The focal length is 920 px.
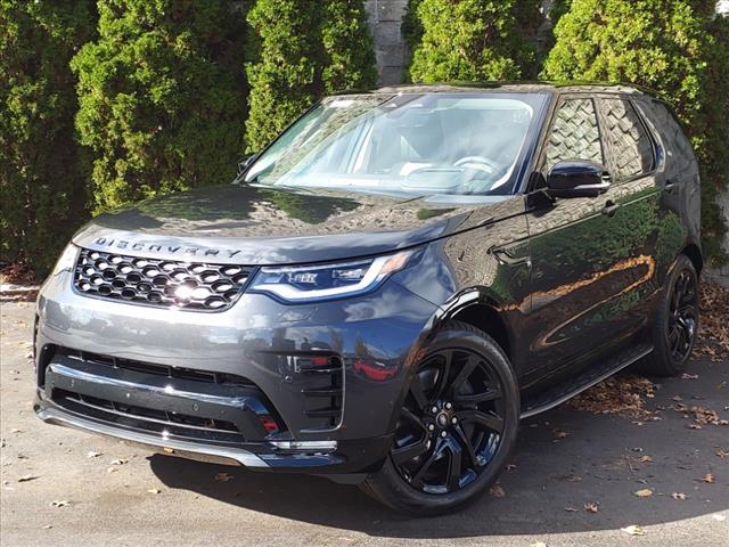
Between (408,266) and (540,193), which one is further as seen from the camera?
(540,193)

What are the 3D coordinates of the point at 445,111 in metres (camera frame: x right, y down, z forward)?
(0.43, -0.86, 4.88)

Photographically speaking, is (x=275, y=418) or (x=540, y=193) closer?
(x=275, y=418)

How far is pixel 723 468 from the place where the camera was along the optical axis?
4.52m

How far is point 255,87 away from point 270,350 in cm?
526

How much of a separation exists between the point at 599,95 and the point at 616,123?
0.21 metres

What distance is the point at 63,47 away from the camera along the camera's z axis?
27.5 feet

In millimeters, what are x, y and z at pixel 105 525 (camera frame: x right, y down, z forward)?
(-1093, 1064, 3885)

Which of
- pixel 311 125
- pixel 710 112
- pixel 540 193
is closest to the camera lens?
pixel 540 193

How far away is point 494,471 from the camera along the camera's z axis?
399cm

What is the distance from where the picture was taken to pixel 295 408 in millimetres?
3387

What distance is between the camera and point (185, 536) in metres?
3.76

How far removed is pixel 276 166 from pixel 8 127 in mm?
4276

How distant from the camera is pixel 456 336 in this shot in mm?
3750

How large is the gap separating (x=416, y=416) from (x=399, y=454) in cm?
17

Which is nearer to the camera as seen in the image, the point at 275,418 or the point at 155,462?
the point at 275,418

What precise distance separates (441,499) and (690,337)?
123 inches

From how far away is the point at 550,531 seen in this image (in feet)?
12.4

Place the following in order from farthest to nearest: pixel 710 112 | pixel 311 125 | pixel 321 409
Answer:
1. pixel 710 112
2. pixel 311 125
3. pixel 321 409

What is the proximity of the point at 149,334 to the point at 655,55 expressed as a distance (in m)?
5.49

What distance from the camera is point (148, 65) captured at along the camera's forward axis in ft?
26.3

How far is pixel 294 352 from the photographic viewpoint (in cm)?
336

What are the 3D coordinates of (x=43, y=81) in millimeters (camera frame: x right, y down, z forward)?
(-2893, -1732, 8312)
